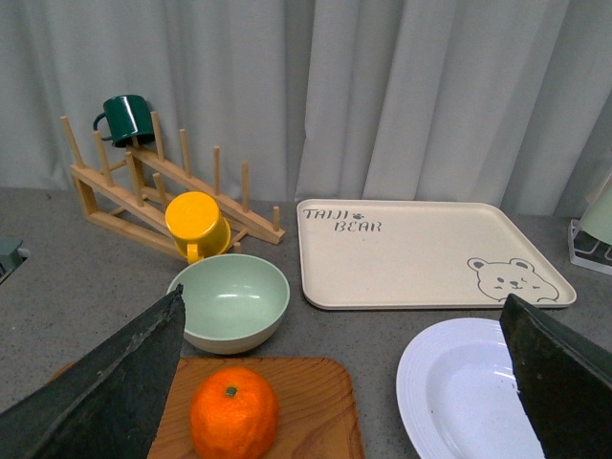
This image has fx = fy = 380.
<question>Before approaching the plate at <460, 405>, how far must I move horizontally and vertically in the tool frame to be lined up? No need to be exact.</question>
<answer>6 inches right; 11 inches down.</answer>
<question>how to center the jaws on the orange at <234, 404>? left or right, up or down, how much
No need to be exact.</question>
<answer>3 inches left; 8 inches down.</answer>
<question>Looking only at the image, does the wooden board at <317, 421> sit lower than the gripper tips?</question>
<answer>Yes.</answer>
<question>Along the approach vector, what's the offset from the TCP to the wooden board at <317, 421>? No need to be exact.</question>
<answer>6 inches.</answer>
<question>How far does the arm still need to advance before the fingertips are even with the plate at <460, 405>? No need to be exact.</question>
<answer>7 inches.</answer>
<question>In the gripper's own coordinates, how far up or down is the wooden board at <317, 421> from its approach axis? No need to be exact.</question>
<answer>10 inches down.</answer>
